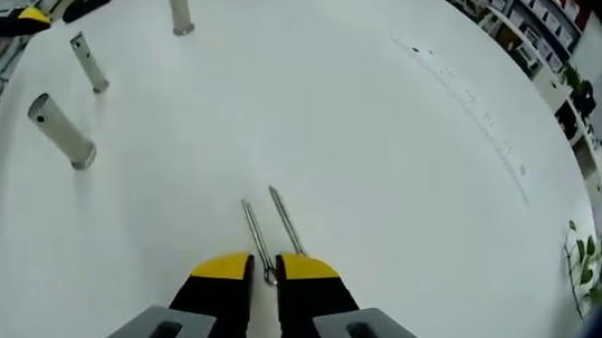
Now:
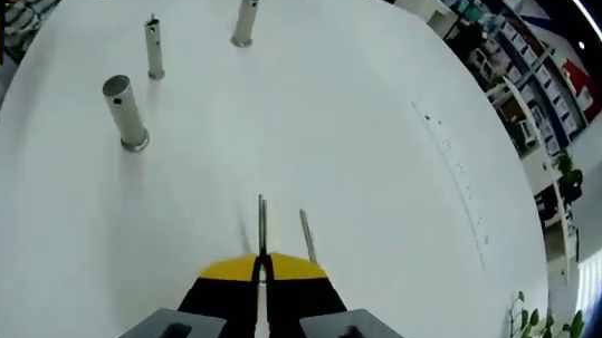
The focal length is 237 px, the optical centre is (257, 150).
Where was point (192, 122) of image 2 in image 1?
[136, 122]
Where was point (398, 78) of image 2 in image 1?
[370, 20]
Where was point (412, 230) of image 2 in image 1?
[432, 180]
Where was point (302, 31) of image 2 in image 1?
[250, 3]
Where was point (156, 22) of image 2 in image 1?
[80, 36]
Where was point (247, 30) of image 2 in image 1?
[185, 17]
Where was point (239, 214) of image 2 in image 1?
[195, 209]
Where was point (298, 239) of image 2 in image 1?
[276, 225]
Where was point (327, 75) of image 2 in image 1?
[284, 34]
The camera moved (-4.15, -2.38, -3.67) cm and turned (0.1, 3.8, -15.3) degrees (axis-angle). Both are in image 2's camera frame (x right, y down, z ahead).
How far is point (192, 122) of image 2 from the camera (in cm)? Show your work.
Same point in image 1: (136, 122)
Lens distortion: too large to triangulate
Depth ≈ 20.2 cm
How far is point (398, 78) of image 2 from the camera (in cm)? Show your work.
Same point in image 1: (370, 20)
Lens distortion: too large to triangulate
Depth ≈ 33.4 cm
